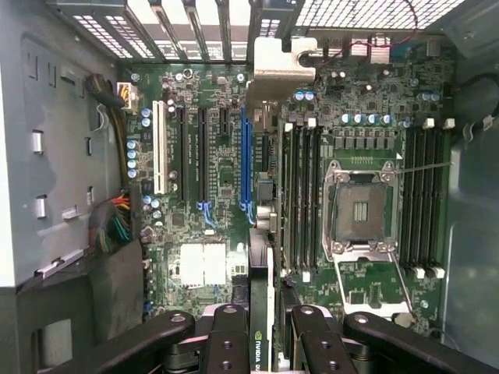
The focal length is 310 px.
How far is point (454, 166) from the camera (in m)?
0.305
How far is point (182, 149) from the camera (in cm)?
29.5
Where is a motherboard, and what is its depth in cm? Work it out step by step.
Pixel: (345, 161)
Edges: (131, 182), (446, 189)
Size in pixels = √((446 - 131)² + (189 - 182)²) = 315 px
Physical size ≈ 31.6 cm
Distance = focal length · physical size / size in pixels = 310 · 31.6 / 315 = 31.1 cm
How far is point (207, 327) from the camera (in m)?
0.101
